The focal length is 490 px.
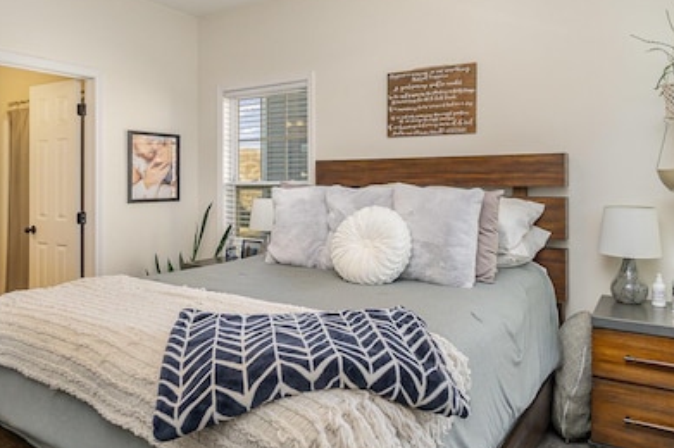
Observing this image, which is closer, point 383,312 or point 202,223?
point 383,312

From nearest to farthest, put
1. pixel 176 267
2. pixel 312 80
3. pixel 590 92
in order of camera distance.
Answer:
pixel 590 92 → pixel 312 80 → pixel 176 267

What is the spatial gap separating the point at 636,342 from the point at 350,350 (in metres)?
1.57

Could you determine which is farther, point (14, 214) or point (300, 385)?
point (14, 214)

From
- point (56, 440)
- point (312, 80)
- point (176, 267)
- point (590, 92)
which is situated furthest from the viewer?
point (176, 267)

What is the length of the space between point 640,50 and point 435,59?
3.93ft

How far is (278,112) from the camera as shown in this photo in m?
4.08

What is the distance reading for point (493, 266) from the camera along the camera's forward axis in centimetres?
233

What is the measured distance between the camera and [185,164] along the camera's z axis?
450cm

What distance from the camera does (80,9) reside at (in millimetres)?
3643

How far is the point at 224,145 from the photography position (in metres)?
4.39

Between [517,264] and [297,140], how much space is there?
2.10 m

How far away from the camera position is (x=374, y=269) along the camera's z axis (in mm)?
2281

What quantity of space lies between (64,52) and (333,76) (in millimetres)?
1931

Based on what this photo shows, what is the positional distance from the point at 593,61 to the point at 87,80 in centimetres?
357

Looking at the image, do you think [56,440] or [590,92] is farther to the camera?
[590,92]

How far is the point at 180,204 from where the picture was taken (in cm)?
450

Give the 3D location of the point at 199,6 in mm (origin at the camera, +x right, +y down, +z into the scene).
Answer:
(-1172, -1879, 4159)

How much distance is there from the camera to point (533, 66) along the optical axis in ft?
9.06

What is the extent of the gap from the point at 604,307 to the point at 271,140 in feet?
9.25

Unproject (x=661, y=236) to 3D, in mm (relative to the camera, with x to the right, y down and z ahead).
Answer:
(1679, 63, 2450)

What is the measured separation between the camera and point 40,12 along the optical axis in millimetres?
3439

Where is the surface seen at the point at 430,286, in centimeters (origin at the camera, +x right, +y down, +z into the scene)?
(42, 27, 222)
